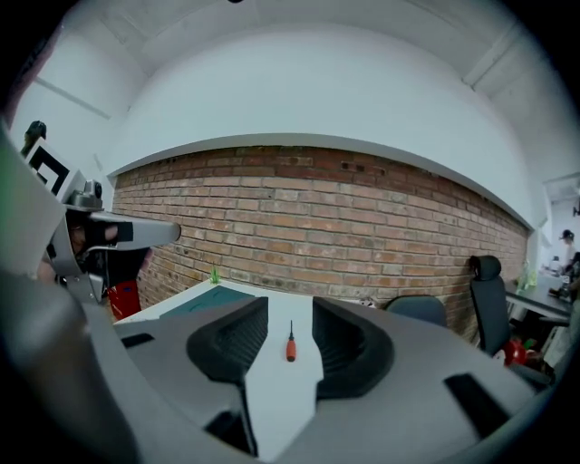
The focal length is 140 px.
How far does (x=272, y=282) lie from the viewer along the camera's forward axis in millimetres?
603

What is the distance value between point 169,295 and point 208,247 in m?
0.531

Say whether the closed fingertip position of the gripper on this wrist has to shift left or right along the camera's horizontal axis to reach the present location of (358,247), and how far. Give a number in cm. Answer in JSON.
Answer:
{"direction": "right", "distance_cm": 30.9}

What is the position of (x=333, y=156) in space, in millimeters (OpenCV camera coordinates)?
(201, -342, 577)

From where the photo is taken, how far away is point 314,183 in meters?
0.589

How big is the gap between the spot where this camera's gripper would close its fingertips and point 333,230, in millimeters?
510

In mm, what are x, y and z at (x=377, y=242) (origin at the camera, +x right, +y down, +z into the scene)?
(393, 58, 551)

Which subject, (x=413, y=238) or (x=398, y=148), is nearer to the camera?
(x=398, y=148)

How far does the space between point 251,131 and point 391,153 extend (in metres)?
0.598

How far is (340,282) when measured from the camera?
568mm

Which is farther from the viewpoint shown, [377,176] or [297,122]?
[377,176]

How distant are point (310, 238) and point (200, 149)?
74.0 cm

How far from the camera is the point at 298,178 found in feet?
1.958

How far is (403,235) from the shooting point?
21.04 inches

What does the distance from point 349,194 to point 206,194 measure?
0.719 m

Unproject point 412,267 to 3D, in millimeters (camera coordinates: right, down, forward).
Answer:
(602, 188, 524)

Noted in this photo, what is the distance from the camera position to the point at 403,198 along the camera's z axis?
0.535 meters

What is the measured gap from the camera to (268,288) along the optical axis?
605 mm

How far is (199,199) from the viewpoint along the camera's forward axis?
0.659 m

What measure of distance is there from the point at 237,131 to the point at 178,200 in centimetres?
54.8

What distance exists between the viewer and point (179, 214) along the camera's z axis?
0.676 metres

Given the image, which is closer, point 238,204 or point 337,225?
point 337,225

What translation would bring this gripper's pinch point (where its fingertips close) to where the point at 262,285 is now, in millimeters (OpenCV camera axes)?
(-123, 208, 502)

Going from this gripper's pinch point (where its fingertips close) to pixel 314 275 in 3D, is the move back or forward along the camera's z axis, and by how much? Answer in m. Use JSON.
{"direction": "forward", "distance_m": 0.475}

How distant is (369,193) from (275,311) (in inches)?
24.49
